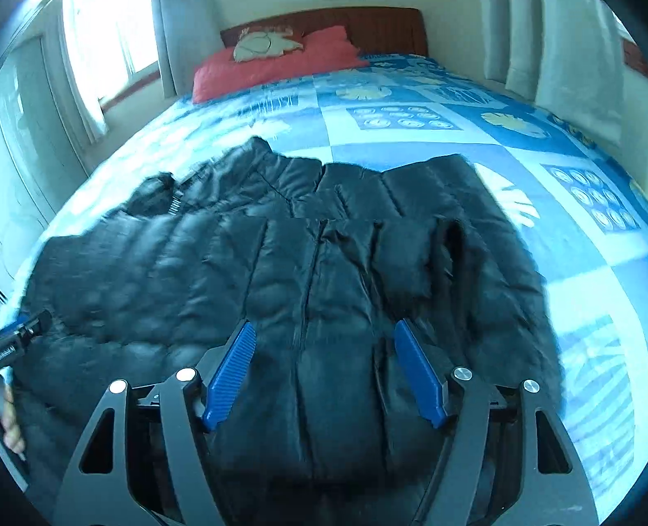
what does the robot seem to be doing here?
it looks like it's folding a black puffy jacket on a bed.
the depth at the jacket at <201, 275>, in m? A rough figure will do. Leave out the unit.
0.14
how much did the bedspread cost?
can't tell from the photo
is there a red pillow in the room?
yes, at the far end
